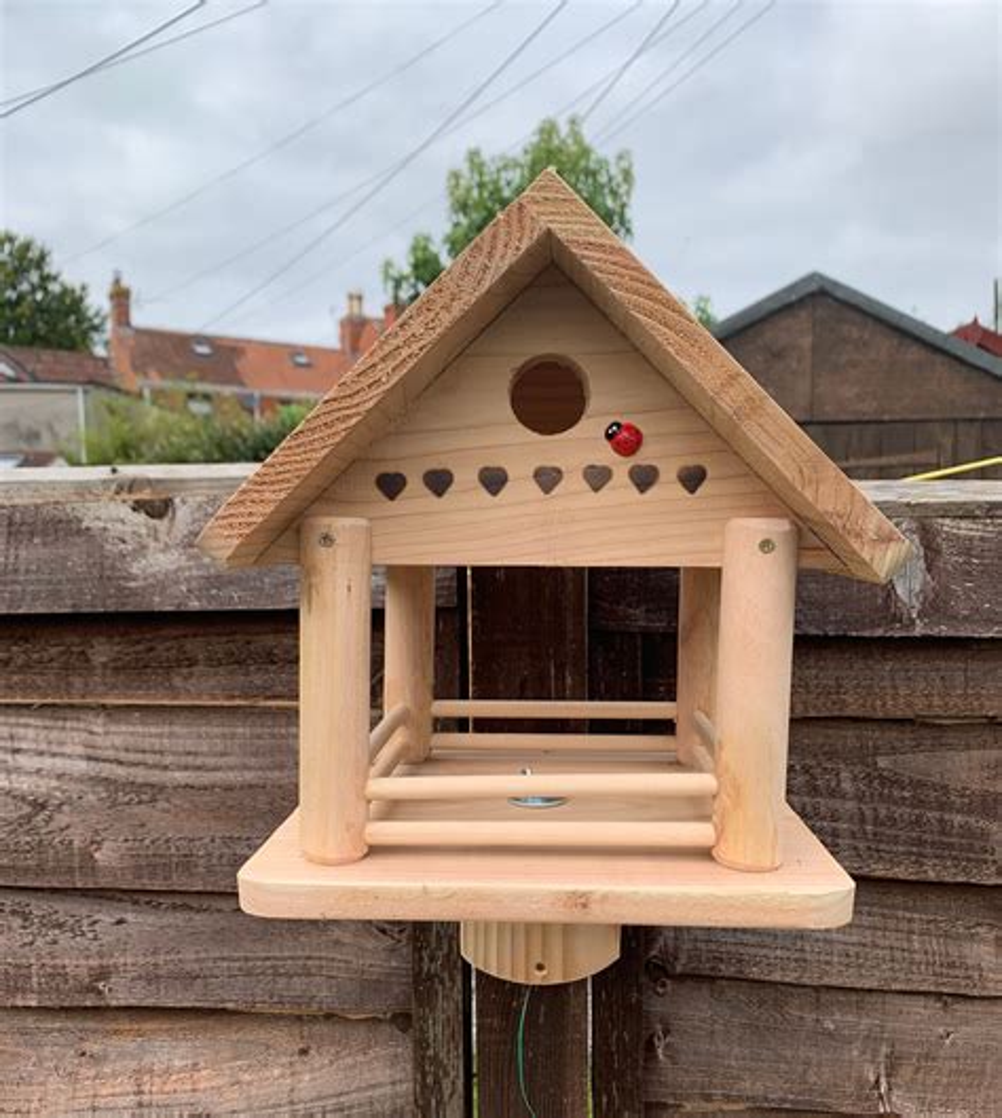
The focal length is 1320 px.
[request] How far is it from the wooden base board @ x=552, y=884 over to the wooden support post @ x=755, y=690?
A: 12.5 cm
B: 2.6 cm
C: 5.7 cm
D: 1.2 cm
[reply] A
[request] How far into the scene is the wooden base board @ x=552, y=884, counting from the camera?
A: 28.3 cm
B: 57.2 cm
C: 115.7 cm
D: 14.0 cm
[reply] B
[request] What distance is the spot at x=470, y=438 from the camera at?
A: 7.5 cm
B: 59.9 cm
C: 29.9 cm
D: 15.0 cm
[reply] B
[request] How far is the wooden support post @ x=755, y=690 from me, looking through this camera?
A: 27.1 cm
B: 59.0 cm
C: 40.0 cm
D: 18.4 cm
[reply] B
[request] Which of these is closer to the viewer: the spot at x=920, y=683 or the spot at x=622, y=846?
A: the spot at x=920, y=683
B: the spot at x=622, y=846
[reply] B
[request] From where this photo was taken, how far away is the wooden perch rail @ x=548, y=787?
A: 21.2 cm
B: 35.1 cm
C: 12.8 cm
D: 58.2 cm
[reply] D
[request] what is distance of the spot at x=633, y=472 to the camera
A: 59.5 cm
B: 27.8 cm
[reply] A
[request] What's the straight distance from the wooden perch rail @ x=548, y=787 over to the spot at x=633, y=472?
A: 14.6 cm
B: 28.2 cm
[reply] A
